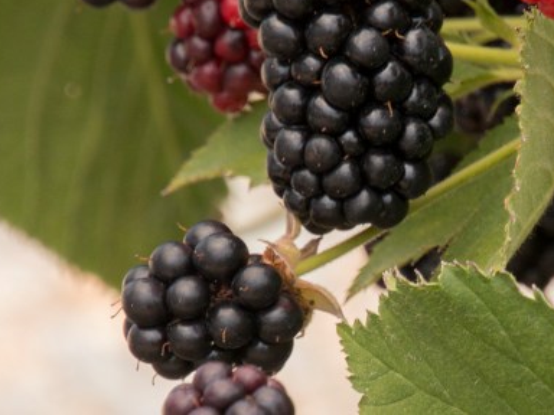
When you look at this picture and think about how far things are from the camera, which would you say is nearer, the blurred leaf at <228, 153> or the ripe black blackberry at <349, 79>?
ripe black blackberry
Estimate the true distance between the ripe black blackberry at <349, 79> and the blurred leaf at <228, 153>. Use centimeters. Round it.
4
